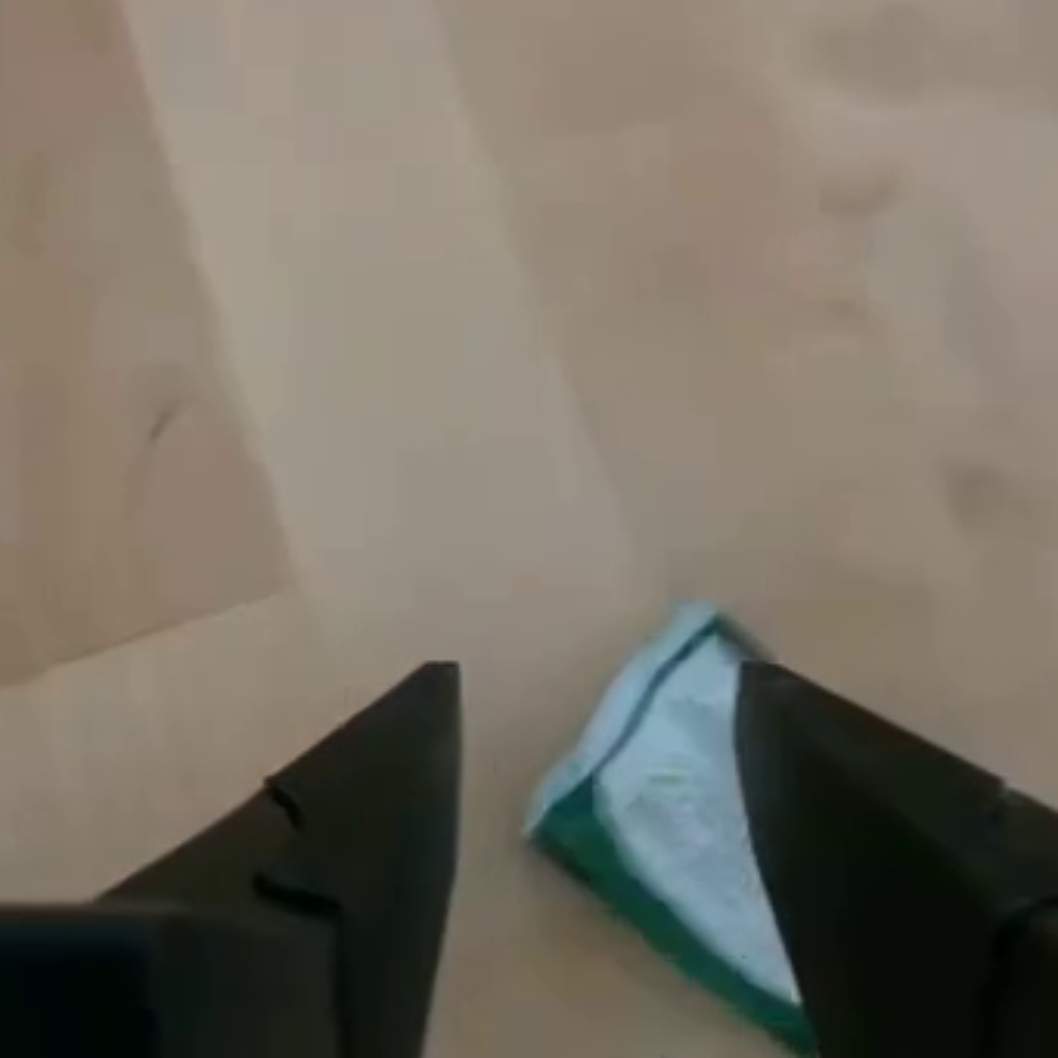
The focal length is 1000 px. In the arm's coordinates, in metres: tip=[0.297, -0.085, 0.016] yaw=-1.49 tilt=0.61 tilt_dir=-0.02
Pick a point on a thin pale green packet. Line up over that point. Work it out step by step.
Thin pale green packet: at (634, 817)
Going straight down, the gripper lands at: (563, 718)
Error right in the image ≈ 0.010 m
Error up in the image ≈ -0.013 m
Image right, in the arm's axes = (cos(yaw), sin(yaw)) = (cos(-1.49), sin(-1.49)) = (0.081, -0.997)
Image up, in the arm's axes = (-sin(yaw), cos(yaw)) = (0.997, 0.081)
Move = error right · image right + error up · image up = 0.010 · (0.081, -0.997) + (-0.013) · (0.997, 0.081) = (-0.012, -0.011) m
Goal = tip + move = (0.297, -0.085) + (-0.012, -0.011) = (0.285, -0.096) m
Distance to move = √((-0.012)² + (-0.011)²) = 0.016 m
Lined up before moving (within 0.02 m)? 0.016 < 0.02, so yes
